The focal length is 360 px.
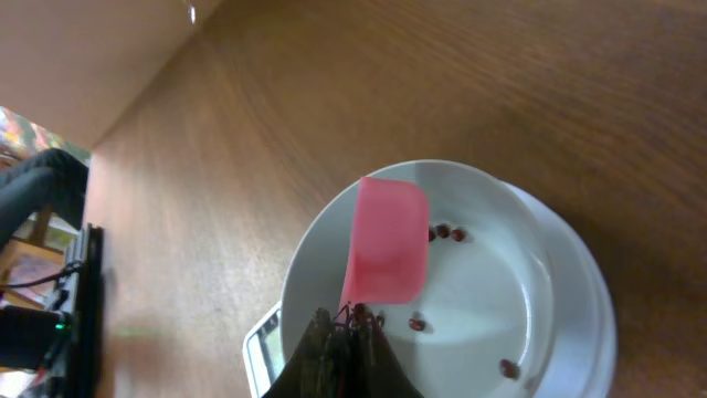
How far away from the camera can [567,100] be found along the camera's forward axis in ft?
0.76

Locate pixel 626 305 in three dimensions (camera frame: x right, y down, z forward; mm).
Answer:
(132, 51, 169)

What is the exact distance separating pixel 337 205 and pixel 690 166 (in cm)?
18.0

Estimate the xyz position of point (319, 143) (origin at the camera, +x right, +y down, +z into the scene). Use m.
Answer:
(-0.030, -0.055, 0.356)

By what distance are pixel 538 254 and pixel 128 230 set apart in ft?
1.79

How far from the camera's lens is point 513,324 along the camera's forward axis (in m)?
0.15

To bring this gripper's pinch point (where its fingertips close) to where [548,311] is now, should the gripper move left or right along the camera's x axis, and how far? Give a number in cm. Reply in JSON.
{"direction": "right", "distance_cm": 8.0}

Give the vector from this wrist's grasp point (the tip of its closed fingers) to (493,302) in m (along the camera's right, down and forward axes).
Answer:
(0.064, 0.012, 0.066)

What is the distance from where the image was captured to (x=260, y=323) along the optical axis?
270 mm

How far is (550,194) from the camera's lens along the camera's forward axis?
0.21 meters

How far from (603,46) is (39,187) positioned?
1.68 m

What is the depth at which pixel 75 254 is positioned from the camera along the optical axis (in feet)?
1.75

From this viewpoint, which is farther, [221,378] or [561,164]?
[221,378]

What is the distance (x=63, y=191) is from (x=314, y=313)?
1.59 metres

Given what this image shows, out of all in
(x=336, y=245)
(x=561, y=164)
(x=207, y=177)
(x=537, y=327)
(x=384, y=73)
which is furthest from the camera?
(x=207, y=177)

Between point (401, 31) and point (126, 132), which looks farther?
point (126, 132)

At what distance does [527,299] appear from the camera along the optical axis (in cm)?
15.2

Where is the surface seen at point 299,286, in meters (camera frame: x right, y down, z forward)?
(-0.025, 0.044, 0.179)

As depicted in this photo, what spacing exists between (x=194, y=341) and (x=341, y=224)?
0.749 feet

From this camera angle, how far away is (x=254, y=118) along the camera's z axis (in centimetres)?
45.5

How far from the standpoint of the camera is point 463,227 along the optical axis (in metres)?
0.18

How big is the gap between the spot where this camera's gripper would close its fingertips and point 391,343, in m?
0.10

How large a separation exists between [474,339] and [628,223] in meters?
0.10

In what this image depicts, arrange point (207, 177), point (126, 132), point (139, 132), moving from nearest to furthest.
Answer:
point (207, 177) < point (139, 132) < point (126, 132)

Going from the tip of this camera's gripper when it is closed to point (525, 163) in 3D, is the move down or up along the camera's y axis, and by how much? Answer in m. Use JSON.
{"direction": "up", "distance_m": 0.058}

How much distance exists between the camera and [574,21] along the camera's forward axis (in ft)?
0.84
